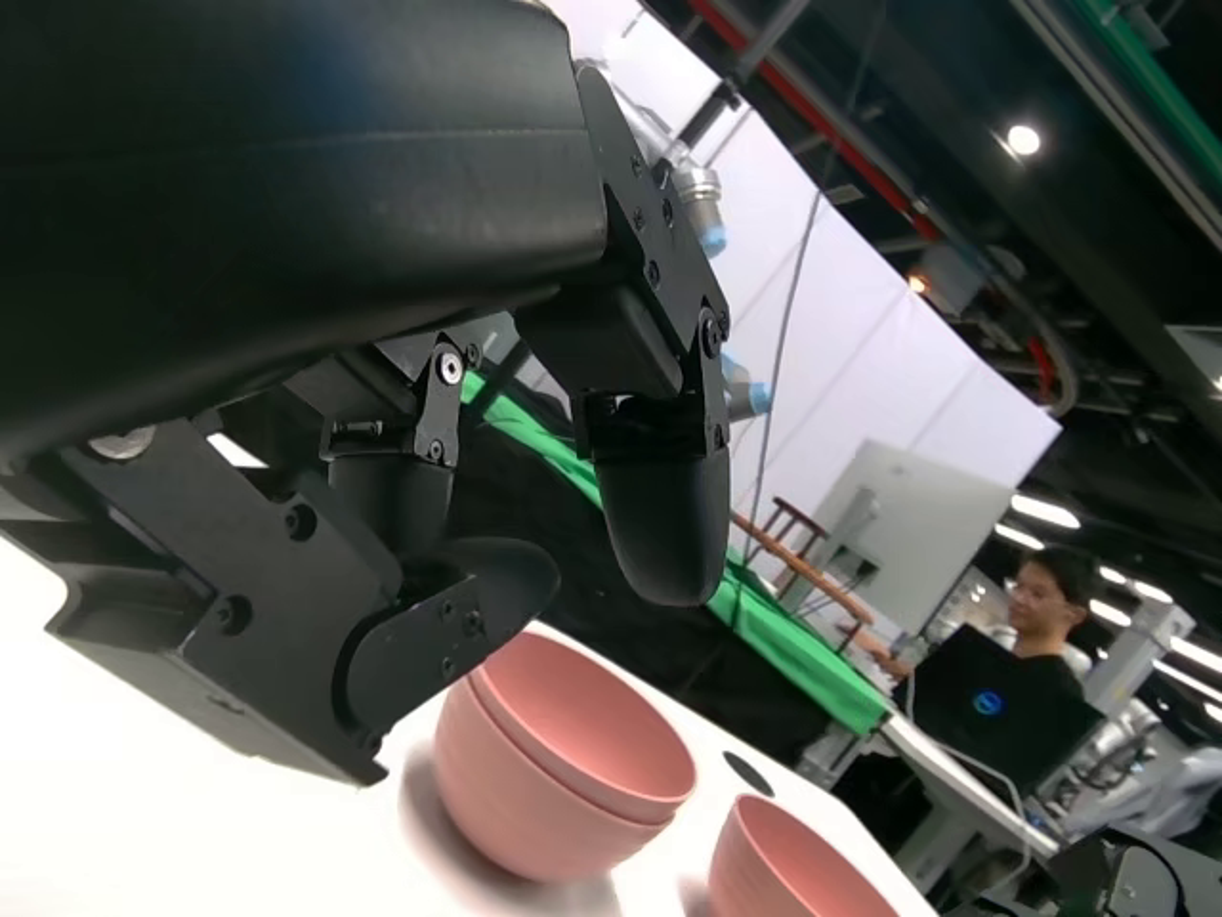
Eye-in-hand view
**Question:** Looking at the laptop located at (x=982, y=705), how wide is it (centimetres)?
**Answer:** roughly 22.4 centimetres

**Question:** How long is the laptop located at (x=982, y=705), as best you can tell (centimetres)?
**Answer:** roughly 36.2 centimetres

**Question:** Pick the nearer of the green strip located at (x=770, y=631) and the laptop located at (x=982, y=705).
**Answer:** the green strip

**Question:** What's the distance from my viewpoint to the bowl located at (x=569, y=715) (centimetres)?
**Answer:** roughly 40.6 centimetres

